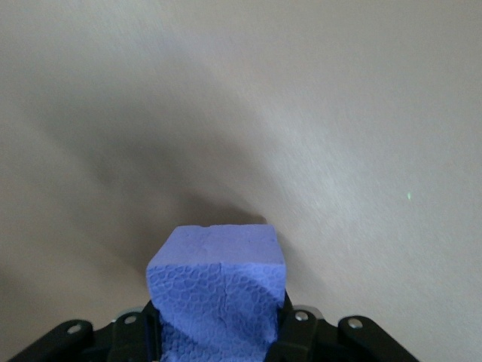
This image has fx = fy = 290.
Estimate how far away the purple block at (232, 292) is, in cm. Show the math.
Physical size ≈ 5.5 cm
Opposite edges: (151, 294), (284, 292)
Apparent size = √((284 - 151)² + (294 - 292)²) = 133 px
Depth = focal length × physical size / apparent size = 290 × 5.5 / 133 = 12.0 cm
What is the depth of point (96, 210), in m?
0.186
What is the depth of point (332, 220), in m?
0.184
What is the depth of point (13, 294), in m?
0.192
